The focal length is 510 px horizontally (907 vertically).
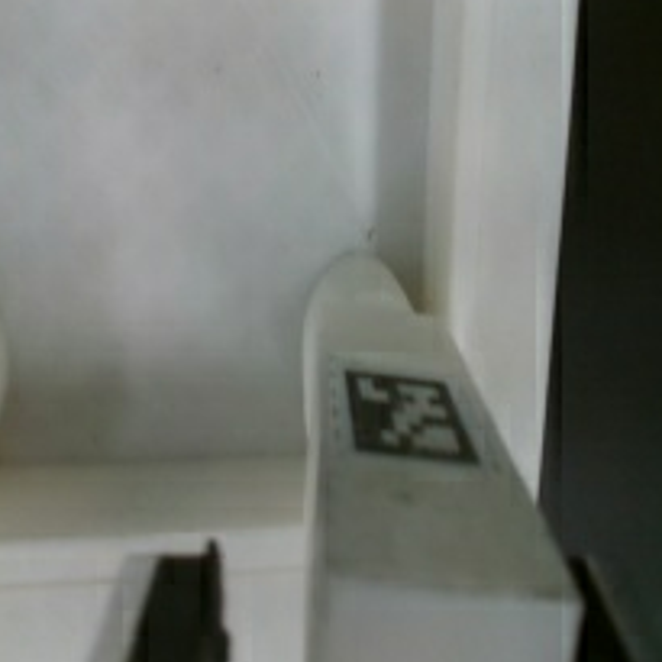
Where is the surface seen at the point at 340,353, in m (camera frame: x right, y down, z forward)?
(0.002, 0.003, 0.101)

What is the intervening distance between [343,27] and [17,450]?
0.369 feet

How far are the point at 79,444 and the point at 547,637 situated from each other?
12.8cm

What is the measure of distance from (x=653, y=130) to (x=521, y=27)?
63 mm

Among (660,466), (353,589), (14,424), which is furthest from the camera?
(660,466)

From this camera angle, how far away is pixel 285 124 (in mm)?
138

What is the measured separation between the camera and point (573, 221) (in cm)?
15.2

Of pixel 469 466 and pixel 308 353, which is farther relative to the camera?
pixel 308 353

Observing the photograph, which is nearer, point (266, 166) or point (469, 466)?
point (469, 466)

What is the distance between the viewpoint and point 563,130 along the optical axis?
119 millimetres

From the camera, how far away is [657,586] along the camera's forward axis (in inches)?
6.98

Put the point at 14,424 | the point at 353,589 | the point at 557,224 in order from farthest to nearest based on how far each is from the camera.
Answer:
the point at 14,424
the point at 557,224
the point at 353,589

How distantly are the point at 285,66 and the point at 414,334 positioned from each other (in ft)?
0.184

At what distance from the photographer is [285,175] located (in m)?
0.140

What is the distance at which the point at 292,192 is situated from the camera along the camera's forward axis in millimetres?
141

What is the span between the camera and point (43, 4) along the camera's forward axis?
12.8cm

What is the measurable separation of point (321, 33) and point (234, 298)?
47 millimetres

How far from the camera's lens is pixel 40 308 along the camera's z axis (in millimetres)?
140

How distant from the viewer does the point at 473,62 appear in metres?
0.115

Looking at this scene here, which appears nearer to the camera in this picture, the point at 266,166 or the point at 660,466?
the point at 266,166

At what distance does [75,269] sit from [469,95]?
0.106 meters

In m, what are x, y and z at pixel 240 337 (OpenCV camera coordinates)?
(-0.026, 0.001, 0.146)

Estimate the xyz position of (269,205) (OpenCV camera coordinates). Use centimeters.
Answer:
(-1.7, -2.0, 14.1)
